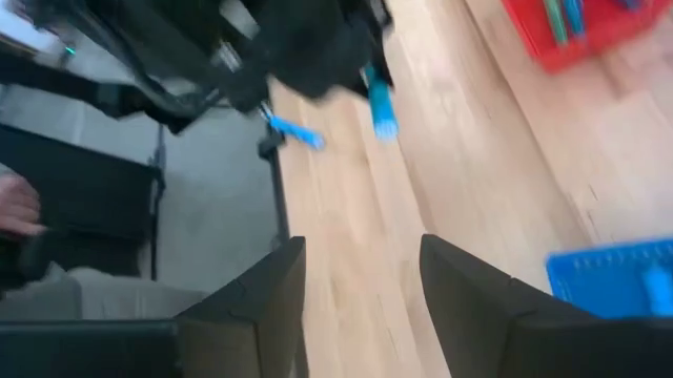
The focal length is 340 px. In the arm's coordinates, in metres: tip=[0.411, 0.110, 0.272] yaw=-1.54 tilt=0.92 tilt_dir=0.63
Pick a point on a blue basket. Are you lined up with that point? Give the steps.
Blue basket: pixel (596, 281)
Going straight down, the gripper lands at: (518, 293)
Offset right in the image ≈ 0.062 m
Offset up in the image ≈ 0.007 m
Image right, in the arm's axes = (cos(yaw), sin(yaw)) = (cos(-1.54), sin(-1.54)) = (0.031, -1.000)
Image up, in the arm's axes = (-sin(yaw), cos(yaw)) = (1.000, 0.031)
Move = offset right × image right + offset up × image up = 0.062 × (0.031, -1.000) + 0.007 × (1.000, 0.031) = (0.009, -0.062) m
Goal = tip + move = (0.411, 0.110) + (0.009, -0.062) = (0.420, 0.048) m
Distance to move = √(0.009² + (-0.062)²) = 0.063 m
Lined up (within 0.02 m)? 0.063 ≥ 0.02, so no
